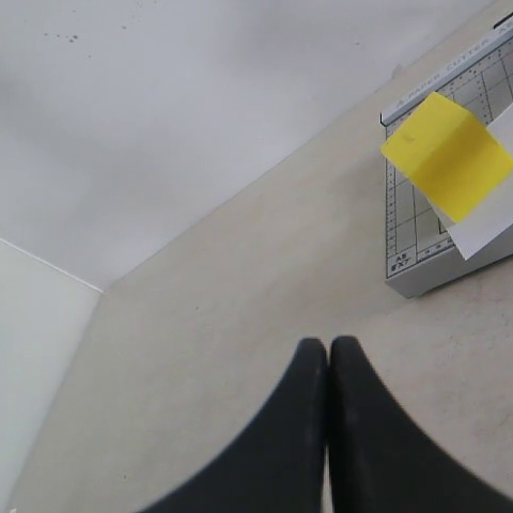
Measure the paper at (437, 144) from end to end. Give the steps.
Actual size ≈ 8.2 cm
Edge pixels: (410, 117), (487, 194)
Size in the image = √((487 - 410)² + (194 - 117)²) = 109 px
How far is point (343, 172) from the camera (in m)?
0.66
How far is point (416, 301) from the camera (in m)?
0.44
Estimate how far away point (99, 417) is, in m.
0.80
